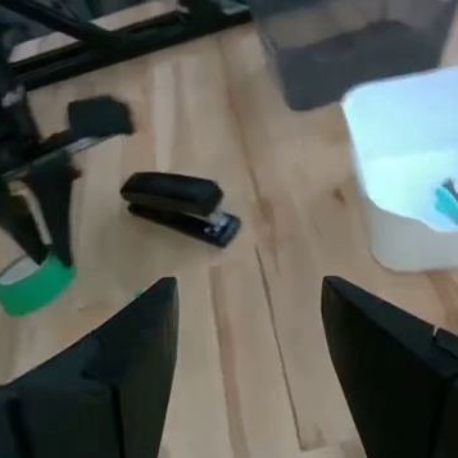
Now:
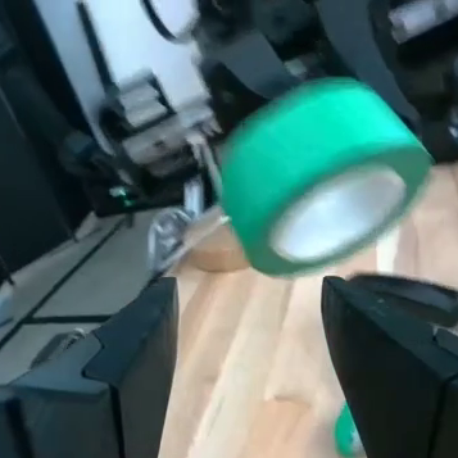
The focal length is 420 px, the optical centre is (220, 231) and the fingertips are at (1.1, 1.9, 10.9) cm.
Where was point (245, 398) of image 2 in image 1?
[55, 318]
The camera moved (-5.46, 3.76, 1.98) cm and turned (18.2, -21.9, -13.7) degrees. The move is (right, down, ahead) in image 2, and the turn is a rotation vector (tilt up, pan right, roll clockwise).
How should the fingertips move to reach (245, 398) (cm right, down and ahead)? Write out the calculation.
Same point in image 1: (55, 318)
Lens distortion: small
With the camera's turn undone = (55, 318) rotated by (-18.2, 21.9, 13.7) degrees = (183, 432)
Shift in x = 183 - 245 = -62 px
Pixels from centre = 183 - 220 = -37 px
Depth = (focal length × move right - pixels from centre × move ahead) / shift = (420 × (-5.46) - (-37) × 1.98) / (-62) = (-2293.2 - (-73.26)) / (-62) = -2219.94 / (-62) = 35.8 cm
Right of the camera = (x - centre x) × depth / focal length = (245 - 220) × 35.8 / 420 = 2.1 cm
Down from the camera = (y - centre y) × depth / focal length = (398 - 231) × 35.8 / 420 = 14.2 cm
From the fingertips = (right, down, depth) - fingertips = (2.1, 14.2, 35.8) - (1.1, 1.9, 10.9) = (1.0, 12.3, 24.9) cm
Between the fingers? no
